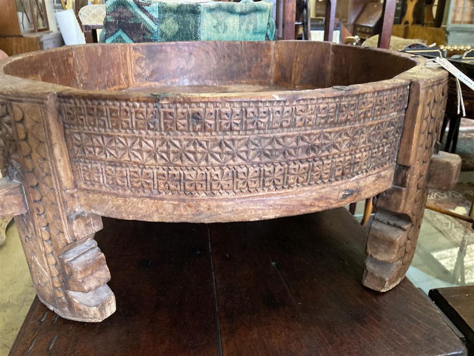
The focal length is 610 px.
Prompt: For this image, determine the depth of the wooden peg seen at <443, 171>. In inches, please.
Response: The wooden peg seen at <443, 171> has a depth from the camera of 35in.

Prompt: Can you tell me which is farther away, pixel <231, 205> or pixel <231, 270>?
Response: Between pixel <231, 205> and pixel <231, 270>, the object deeper in the scene is pixel <231, 270>.

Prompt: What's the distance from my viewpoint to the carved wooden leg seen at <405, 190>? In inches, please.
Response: In this image, the depth of the carved wooden leg seen at <405, 190> is roughly 34in.

